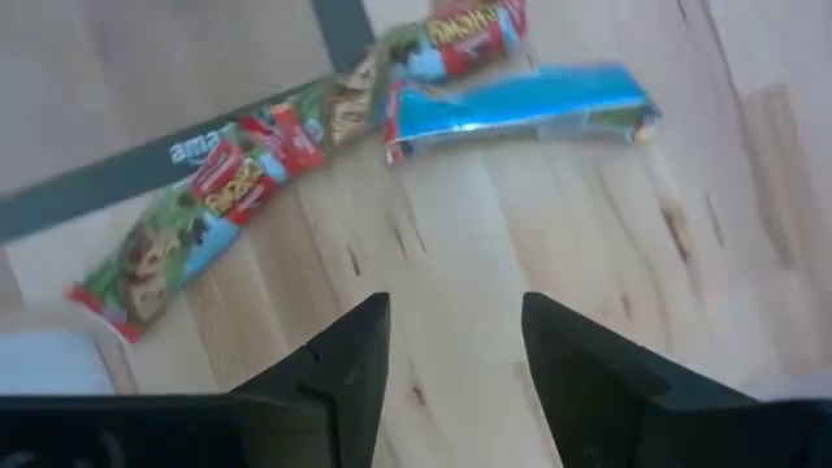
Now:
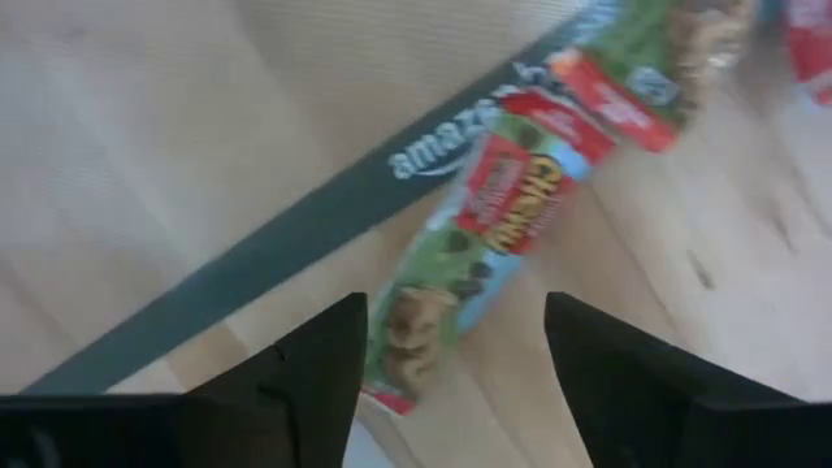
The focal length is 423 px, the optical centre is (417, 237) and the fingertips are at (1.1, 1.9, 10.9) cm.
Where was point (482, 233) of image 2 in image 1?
[205, 197]
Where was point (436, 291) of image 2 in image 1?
[165, 234]
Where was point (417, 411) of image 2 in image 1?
[147, 342]
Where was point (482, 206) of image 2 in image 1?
[209, 178]
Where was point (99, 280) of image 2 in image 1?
out of view
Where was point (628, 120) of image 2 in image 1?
[305, 147]
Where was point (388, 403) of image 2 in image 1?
[118, 327]
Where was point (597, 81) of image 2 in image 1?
[292, 122]
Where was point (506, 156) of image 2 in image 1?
[229, 152]
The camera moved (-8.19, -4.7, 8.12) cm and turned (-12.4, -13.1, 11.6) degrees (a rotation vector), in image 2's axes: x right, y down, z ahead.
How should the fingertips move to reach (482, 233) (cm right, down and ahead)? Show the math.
In image 1: (205, 197)
Lens distortion: small
Corrected for the turn = (205, 197) rotated by (12.4, 13.1, -11.6) degrees = (298, 142)
Shift in x = 298 - 482 = -184 px
Pixels from centre = 298 - 417 = -119 px
Depth = (focal length * move right - pixels from centre * move ahead) / shift = (423 * (-8.19) - (-119) * 8.12) / (-184) = (-3464.37 - (-966.28)) / (-184) = -2498.09 / (-184) = 13.6 cm
Right of the camera = (x - centre x) * depth / focal length = (482 - 417) * 13.6 / 423 = 2.1 cm
Down from the camera = (y - centre y) * depth / focal length = (233 - 237) * 13.6 / 423 = -0.1 cm
Offset = (right, down, depth) - fingertips = (2.1, -0.1, 13.6) - (1.1, 1.9, 10.9) = (1.0, -2.0, 2.7) cm
Would closing now pinch that exact spot? no
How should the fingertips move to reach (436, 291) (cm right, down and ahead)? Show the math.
In image 1: (165, 234)
Lens distortion: small
Corrected for the turn = (165, 234) rotated by (12.4, 13.1, -11.6) degrees = (275, 184)
Shift in x = 275 - 436 = -161 px
Pixels from centre = 275 - 417 = -142 px
Depth = (focal length * move right - pixels from centre * move ahead) / shift = (423 * (-8.19) - (-142) * 8.12) / (-161) = (-3464.37 - (-1153.04)) / (-161) = -2311.33 / (-161) = 14.4 cm
Right of the camera = (x - centre x) * depth / focal length = (436 - 417) * 14.4 / 423 = 0.6 cm
Down from the camera = (y - centre y) * depth / focal length = (291 - 237) * 14.4 / 423 = 1.8 cm
Offset = (right, down, depth) - fingertips = (0.6, 1.8, 14.4) - (1.1, 1.9, 10.9) = (-0.5, -0.1, 3.5) cm
Would closing now pinch that exact spot? no
